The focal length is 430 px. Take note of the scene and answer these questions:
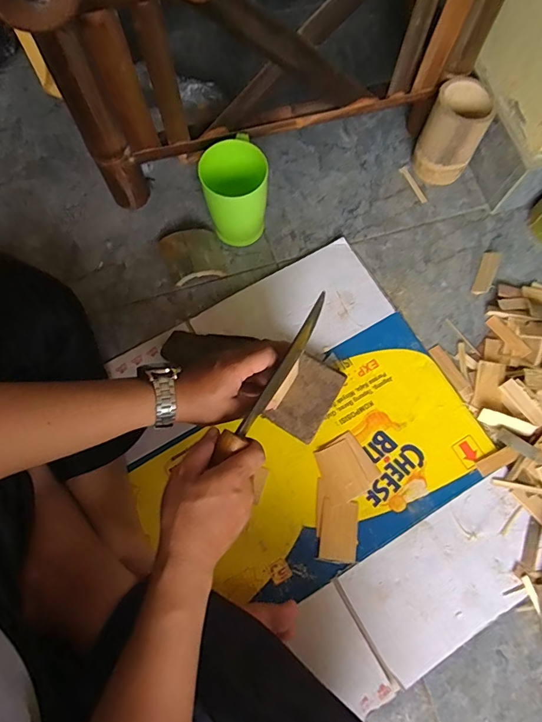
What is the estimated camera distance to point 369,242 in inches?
26.98

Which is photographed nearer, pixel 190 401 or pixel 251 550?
pixel 190 401

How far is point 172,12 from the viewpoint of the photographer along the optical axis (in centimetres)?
74.7

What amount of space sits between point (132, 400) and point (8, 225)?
451mm

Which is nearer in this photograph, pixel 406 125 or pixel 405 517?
pixel 405 517

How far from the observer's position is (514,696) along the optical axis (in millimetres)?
515

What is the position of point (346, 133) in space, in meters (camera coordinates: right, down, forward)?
(0.130, -0.391, 0.744)

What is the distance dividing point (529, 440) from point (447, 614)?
0.249m

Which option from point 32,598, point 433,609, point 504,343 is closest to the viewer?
point 32,598

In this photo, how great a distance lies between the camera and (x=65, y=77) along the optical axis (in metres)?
0.478

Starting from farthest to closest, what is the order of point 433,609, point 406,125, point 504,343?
point 406,125 → point 504,343 → point 433,609

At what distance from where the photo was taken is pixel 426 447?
0.594 m

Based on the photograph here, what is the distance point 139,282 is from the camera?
2.144 ft

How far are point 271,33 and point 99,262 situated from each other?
38.9 cm

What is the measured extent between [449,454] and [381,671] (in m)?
0.277

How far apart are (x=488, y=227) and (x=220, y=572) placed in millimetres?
653

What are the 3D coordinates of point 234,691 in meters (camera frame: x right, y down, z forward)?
(-0.032, 0.292, 0.383)

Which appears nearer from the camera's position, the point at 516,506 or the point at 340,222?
the point at 516,506

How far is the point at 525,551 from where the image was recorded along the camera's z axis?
55.6 cm

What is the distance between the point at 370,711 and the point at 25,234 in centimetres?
80.3

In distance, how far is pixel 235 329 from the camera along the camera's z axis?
0.635 metres

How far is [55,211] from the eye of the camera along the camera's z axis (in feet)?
2.274

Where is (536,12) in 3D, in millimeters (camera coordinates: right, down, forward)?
(341, -446, 554)
